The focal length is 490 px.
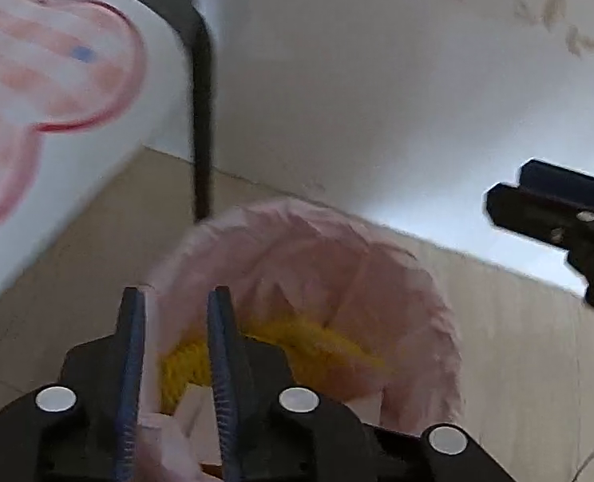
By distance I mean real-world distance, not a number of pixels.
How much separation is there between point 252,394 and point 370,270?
0.36m

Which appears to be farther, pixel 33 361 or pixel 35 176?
pixel 33 361

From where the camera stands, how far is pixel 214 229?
0.39m

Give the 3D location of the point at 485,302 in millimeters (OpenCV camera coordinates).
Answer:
(339, 114, 828)

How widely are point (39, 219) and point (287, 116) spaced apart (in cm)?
56.1

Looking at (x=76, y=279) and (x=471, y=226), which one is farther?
(x=471, y=226)

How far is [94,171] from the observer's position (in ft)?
0.63

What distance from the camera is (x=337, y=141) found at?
0.72 m

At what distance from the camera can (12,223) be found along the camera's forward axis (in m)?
0.16

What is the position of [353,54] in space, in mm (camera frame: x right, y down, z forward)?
(80, -232, 597)

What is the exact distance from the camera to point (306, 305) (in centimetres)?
49.0

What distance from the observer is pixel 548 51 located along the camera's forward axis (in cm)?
53.6

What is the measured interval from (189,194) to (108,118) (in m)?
0.58

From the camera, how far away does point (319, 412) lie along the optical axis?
8.1 centimetres

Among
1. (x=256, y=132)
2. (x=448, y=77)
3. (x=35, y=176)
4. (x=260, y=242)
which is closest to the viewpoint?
(x=35, y=176)

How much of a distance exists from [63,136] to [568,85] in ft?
2.05

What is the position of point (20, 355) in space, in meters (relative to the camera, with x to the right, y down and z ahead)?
(-0.343, 0.157, 0.548)

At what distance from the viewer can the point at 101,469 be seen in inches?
2.49

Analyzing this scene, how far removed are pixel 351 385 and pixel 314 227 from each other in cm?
16.3

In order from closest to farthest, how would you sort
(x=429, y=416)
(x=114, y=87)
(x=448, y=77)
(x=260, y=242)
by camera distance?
(x=114, y=87)
(x=429, y=416)
(x=260, y=242)
(x=448, y=77)

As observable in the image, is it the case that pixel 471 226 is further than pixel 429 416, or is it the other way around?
pixel 471 226

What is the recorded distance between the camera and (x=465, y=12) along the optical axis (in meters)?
0.52

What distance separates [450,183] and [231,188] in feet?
1.16
